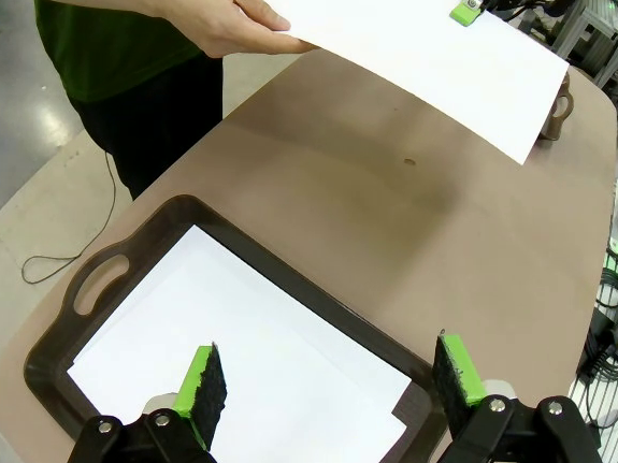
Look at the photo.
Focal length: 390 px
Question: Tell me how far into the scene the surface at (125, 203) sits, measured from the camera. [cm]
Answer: 137.9cm

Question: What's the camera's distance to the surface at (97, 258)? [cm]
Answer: 37.5cm

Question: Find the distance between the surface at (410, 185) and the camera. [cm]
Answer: 50.4cm

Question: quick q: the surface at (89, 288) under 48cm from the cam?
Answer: Yes

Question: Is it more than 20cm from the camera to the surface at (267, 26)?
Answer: Yes

